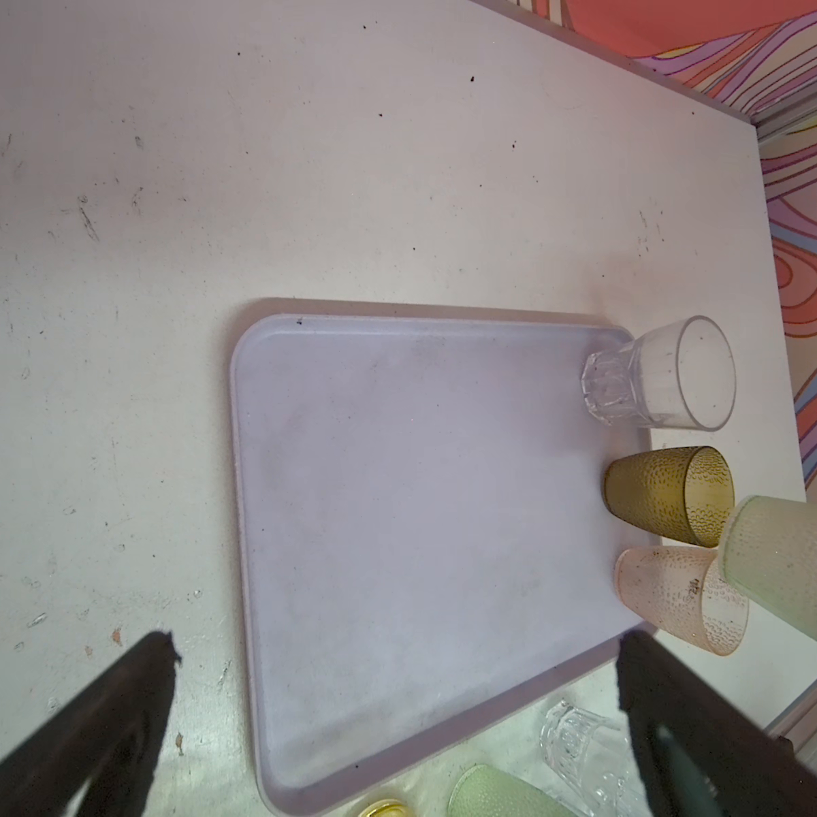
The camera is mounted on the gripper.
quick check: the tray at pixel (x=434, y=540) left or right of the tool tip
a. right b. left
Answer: a
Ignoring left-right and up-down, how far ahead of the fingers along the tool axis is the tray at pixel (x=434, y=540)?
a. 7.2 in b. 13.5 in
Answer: a
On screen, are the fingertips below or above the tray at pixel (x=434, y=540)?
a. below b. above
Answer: a
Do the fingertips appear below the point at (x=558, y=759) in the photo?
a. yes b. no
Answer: b
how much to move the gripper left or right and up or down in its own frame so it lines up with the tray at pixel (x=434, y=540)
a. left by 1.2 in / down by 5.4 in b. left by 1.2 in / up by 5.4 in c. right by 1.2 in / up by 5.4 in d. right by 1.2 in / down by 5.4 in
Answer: d
